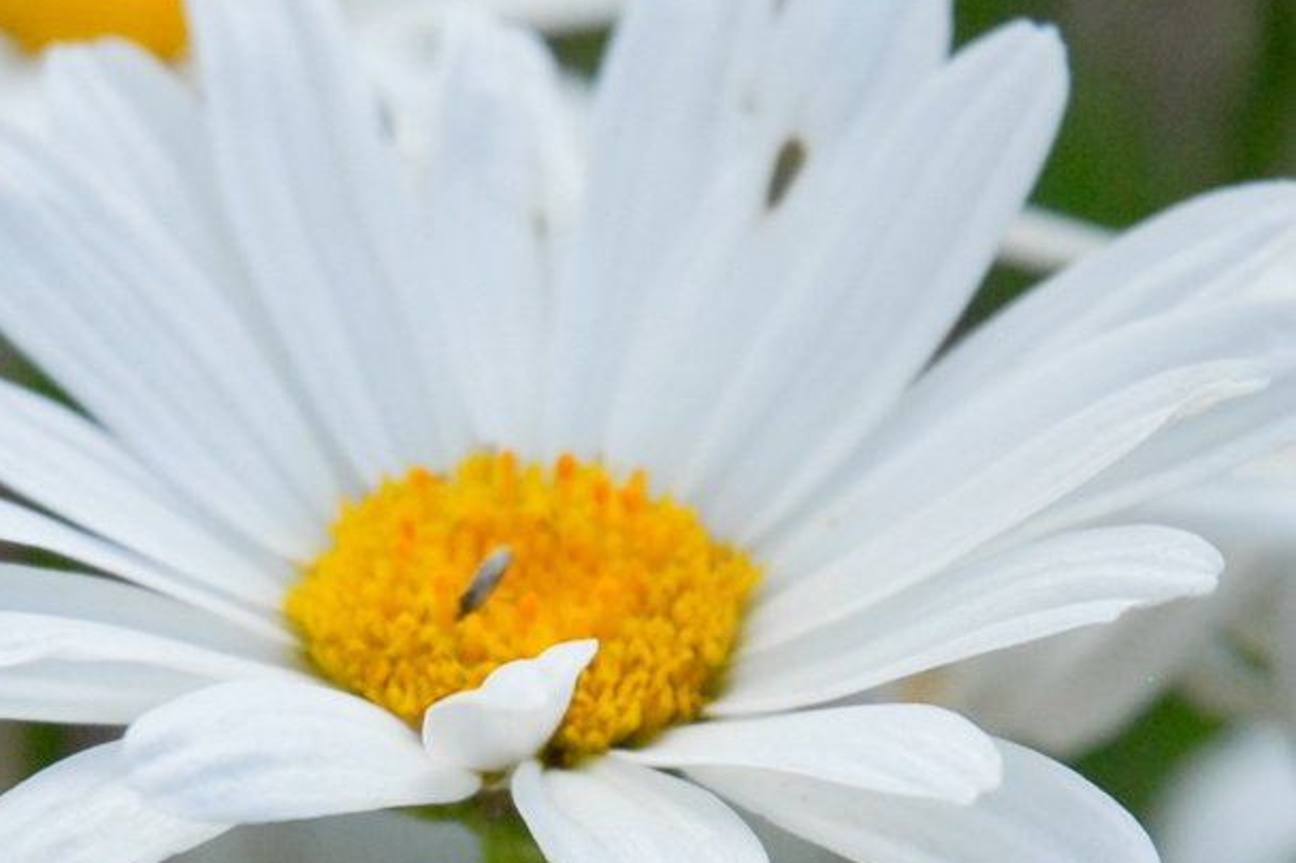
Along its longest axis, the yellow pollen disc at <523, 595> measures 20mm.
